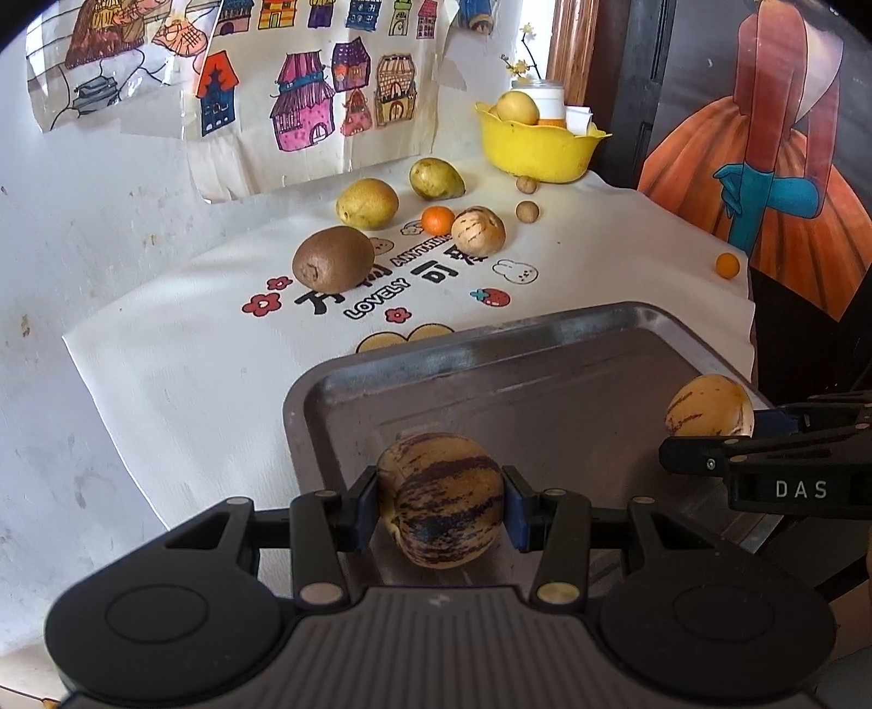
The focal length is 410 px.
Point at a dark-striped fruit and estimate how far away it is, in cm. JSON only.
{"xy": [440, 499], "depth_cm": 11.6}
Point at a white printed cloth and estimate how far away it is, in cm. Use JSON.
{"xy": [600, 257], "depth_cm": 39.7}
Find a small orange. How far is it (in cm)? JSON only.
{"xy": [437, 220], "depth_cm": 37.7}
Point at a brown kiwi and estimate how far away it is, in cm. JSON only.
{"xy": [334, 259], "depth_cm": 27.4}
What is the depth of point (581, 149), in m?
0.49
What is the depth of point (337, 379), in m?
0.22
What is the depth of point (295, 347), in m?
0.26
